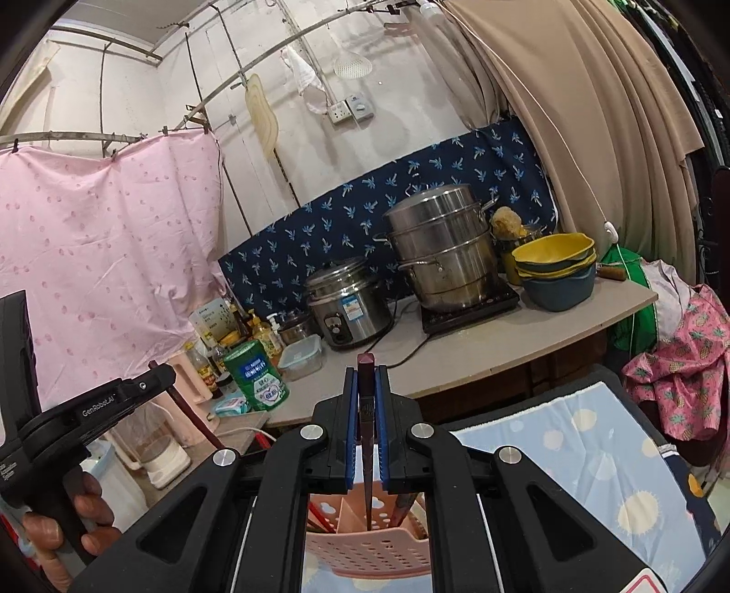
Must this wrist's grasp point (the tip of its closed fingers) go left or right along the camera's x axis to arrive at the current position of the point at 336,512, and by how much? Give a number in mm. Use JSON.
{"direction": "left", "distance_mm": 36}

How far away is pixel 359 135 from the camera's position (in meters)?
1.04

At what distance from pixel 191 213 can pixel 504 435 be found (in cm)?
133.1

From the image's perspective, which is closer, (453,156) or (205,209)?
(453,156)

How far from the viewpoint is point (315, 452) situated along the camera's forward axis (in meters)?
0.07

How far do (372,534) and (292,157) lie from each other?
1.31 meters

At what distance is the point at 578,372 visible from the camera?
2.018 feet

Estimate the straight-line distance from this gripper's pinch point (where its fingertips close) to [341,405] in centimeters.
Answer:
3.7

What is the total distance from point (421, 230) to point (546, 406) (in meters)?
0.49

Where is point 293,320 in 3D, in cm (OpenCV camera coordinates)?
(-29.9, 5.8, 111.9)

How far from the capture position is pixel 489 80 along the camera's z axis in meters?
0.73

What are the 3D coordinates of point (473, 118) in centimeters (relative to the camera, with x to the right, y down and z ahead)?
(43.1, -76.3, 90.2)

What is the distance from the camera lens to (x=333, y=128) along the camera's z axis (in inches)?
41.09

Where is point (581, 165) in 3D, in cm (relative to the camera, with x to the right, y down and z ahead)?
(73.9, -48.7, 67.2)

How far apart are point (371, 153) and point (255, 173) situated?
549mm

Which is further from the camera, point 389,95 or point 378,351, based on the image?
point 389,95

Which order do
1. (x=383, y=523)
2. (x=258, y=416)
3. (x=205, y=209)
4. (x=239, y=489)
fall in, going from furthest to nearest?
(x=205, y=209)
(x=258, y=416)
(x=383, y=523)
(x=239, y=489)

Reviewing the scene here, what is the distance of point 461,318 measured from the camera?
0.72 metres

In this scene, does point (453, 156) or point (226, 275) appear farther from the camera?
point (226, 275)

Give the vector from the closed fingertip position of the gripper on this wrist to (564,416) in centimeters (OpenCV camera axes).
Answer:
(31.5, 13.9, 21.8)

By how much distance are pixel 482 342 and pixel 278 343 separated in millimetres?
786

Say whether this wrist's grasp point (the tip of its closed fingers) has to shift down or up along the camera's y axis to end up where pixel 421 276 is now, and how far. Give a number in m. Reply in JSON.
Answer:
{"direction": "up", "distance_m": 0.116}

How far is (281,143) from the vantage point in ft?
3.57

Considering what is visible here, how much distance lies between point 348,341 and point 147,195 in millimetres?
1006

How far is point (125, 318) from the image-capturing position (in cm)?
66.2

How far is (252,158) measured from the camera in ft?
3.69

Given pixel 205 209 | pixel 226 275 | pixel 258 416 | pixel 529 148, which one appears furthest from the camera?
pixel 226 275
